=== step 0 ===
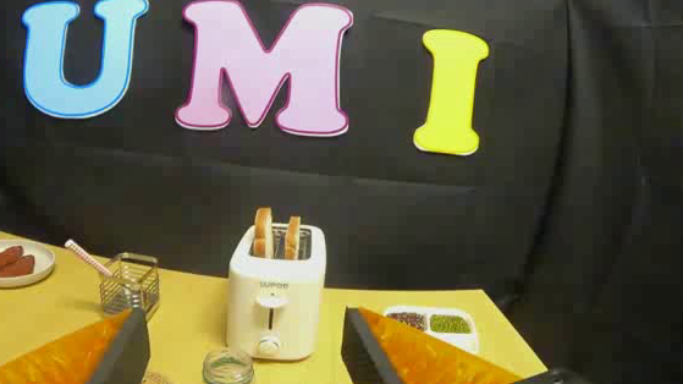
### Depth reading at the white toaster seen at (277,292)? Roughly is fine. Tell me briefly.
46 cm, roughly.

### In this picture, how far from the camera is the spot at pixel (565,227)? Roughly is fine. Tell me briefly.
86 cm.

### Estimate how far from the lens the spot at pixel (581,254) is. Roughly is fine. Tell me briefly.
82 cm, roughly.

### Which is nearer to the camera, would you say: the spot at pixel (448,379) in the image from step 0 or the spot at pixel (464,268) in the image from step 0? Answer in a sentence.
Pretty sure it's the spot at pixel (448,379) in the image from step 0.

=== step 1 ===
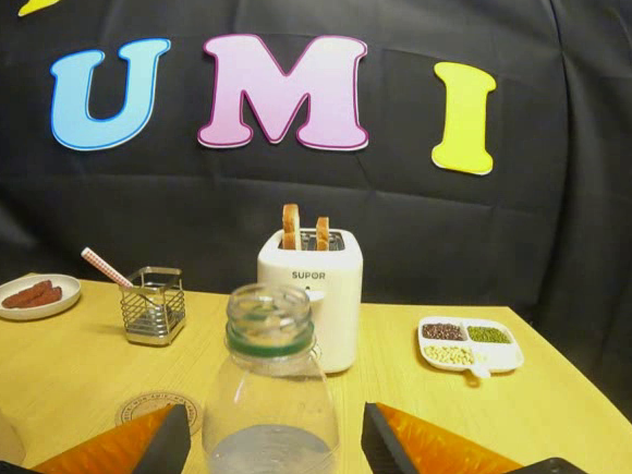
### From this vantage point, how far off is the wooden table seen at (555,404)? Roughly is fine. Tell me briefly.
About 31 cm from the camera.

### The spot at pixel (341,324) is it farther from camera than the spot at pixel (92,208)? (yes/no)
no

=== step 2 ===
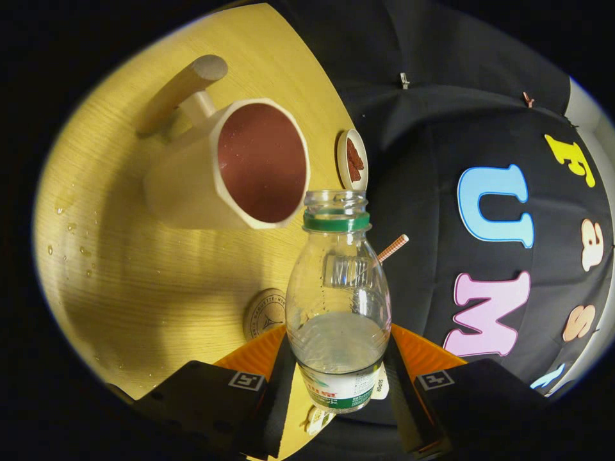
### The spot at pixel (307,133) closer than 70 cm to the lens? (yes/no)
yes

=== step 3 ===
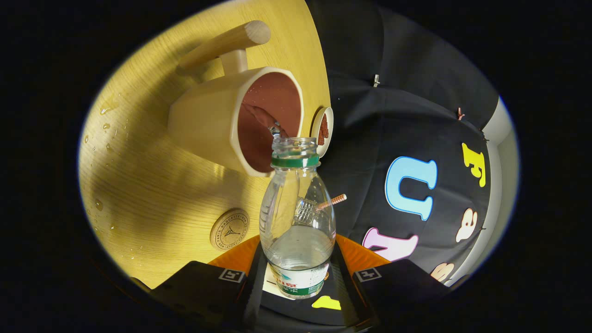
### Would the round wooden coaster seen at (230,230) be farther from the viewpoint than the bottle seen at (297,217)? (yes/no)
yes

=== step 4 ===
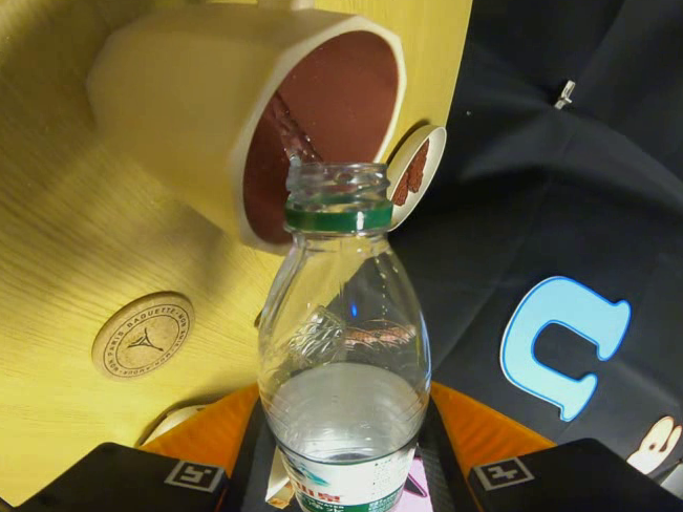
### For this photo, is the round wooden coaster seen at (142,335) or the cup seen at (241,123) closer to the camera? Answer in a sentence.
The cup is in front.

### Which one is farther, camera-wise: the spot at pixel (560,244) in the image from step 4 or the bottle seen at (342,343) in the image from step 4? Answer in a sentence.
The spot at pixel (560,244) in the image from step 4 is deeper.

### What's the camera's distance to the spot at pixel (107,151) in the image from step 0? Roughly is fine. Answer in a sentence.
That's 74 cm.

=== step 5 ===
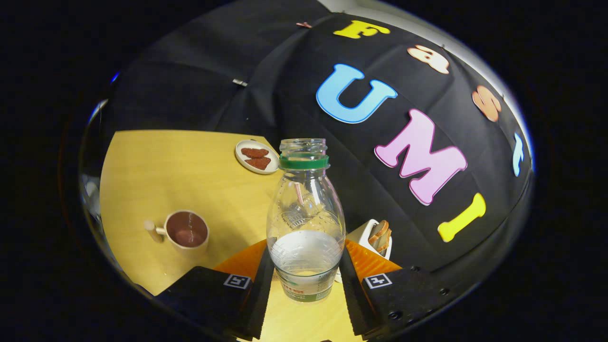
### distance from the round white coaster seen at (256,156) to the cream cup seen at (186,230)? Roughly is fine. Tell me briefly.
approx 46 cm

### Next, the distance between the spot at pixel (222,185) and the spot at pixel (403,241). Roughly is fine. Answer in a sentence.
It's about 77 cm.

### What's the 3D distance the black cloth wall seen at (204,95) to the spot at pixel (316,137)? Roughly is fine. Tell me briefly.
79 cm or so.

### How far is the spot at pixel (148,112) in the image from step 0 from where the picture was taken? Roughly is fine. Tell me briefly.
Looks like 73 cm.

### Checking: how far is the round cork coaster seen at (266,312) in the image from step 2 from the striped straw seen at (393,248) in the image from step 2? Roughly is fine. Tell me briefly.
Just about 22 cm.

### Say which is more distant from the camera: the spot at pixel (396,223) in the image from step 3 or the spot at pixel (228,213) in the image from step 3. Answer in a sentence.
The spot at pixel (396,223) in the image from step 3 lies farther out.

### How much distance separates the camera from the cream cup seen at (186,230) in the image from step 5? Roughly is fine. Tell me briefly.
21 cm from the camera.

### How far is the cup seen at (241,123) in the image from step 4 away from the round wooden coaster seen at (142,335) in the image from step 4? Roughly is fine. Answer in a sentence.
It comes to 22 cm.

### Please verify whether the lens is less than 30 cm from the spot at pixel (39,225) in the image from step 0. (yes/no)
no

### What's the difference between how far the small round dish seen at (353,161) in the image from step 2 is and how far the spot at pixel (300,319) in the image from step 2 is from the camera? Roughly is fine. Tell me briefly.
by 44 cm

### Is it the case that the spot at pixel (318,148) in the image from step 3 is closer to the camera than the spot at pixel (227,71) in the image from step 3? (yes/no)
no

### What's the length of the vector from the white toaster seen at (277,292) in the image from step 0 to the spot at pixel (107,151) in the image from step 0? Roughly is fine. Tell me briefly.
Roughly 55 cm in a straight line.

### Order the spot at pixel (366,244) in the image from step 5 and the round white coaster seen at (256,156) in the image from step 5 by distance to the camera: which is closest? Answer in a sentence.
The spot at pixel (366,244) in the image from step 5 is closer to the camera.

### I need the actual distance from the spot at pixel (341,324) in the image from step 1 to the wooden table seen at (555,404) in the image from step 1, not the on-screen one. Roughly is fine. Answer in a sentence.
My estimate is 30 cm.

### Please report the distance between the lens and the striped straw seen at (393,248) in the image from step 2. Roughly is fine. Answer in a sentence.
I'd estimate 31 cm.

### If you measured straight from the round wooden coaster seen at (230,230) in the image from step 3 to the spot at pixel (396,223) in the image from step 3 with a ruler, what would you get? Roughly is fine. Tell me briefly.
roughly 64 cm

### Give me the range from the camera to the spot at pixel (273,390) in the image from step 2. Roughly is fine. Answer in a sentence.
The camera is 6 cm from the spot at pixel (273,390) in the image from step 2.

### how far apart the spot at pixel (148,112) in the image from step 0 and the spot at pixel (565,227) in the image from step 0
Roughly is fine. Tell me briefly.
99 cm or so.

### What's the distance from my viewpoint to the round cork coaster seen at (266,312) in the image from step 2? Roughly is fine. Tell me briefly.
Depth: 23 cm.

